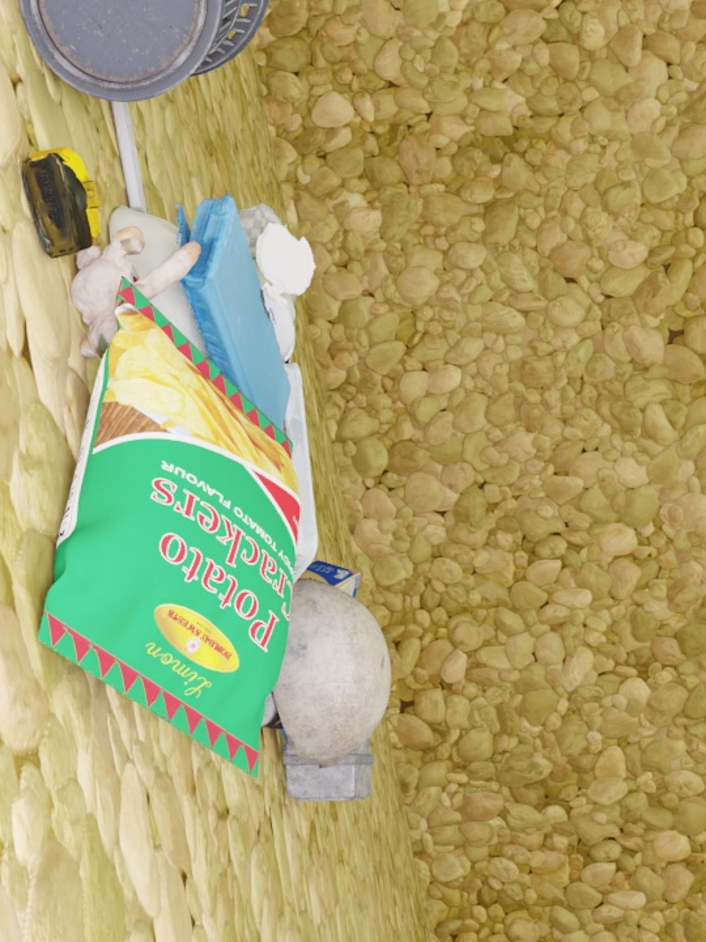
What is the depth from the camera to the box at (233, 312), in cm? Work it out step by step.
Edge pixels: (206, 199), (282, 430)
True size across the line of sight ≈ 19.8 cm
Size in pixels = sqrt((282 - 206)^2 + (430 - 199)^2) = 243 px
Focal length ≈ 1200 px
Distance = focal length * true size / size in pixels = 1200 * 19.8 / 243 = 97.8 cm
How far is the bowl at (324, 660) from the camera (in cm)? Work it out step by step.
Edge pixels: (347, 593), (316, 763)
True size across the line of sight ≈ 16.3 cm
Size in pixels = sqrt((347 - 316)^2 + (763 - 593)^2) = 173 px
Distance = focal length * true size / size in pixels = 1200 * 16.3 / 173 = 113.1 cm
